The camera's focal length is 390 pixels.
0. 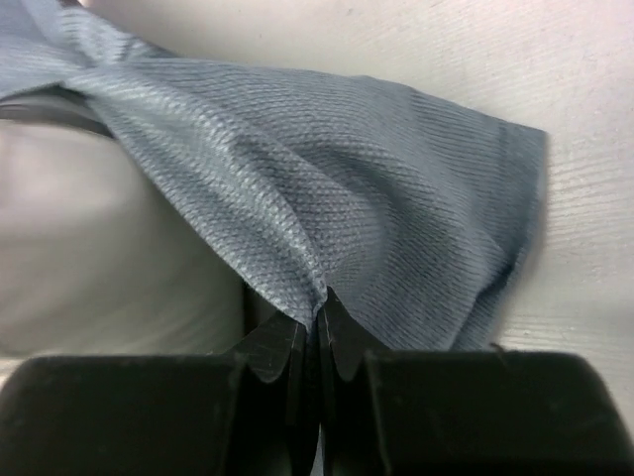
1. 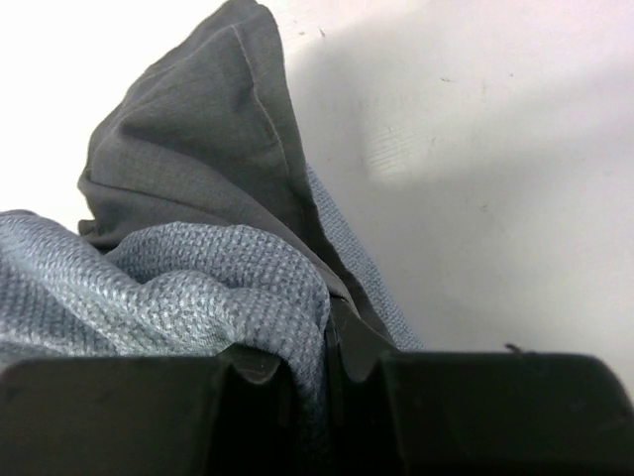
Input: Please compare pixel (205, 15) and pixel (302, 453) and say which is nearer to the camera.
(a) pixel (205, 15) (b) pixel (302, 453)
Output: (b)
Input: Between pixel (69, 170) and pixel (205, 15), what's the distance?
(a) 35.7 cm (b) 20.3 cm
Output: (b)
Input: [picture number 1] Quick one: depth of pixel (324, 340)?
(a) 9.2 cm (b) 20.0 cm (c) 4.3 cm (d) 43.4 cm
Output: (a)
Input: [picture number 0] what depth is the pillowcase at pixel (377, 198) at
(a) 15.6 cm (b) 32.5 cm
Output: (a)
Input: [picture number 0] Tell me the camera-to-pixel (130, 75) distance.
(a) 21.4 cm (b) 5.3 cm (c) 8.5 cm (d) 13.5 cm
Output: (d)
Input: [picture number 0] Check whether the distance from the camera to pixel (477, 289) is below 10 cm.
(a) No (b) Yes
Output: (a)
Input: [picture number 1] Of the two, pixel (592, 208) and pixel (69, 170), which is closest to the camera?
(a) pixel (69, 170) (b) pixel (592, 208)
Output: (b)
